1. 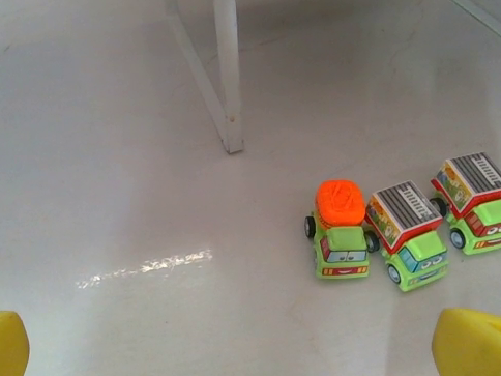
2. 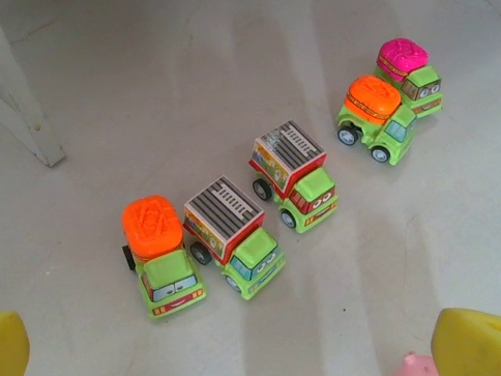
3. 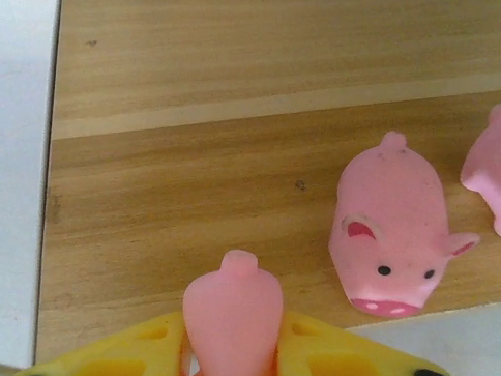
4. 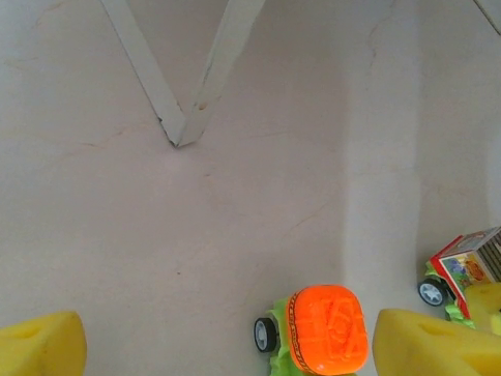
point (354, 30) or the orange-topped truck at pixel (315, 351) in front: The orange-topped truck at pixel (315, 351).
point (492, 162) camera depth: 259mm.
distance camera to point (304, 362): 137mm.
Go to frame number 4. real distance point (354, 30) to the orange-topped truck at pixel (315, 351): 200mm.
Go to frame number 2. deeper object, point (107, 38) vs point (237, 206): Point (107, 38).
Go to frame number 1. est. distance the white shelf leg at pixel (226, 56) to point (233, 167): 84mm.
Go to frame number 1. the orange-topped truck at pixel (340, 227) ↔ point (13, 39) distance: 375mm.
